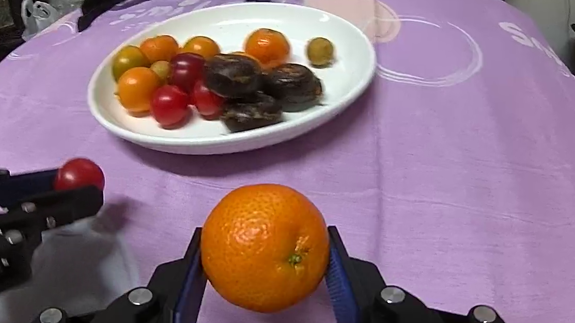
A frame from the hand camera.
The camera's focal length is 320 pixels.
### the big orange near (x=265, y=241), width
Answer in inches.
roughly 1.6 in

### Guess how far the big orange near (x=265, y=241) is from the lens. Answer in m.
roughly 0.092 m

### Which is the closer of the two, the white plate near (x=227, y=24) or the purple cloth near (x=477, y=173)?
the purple cloth

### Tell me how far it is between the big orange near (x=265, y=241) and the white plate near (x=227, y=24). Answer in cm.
roughly 31.8 cm

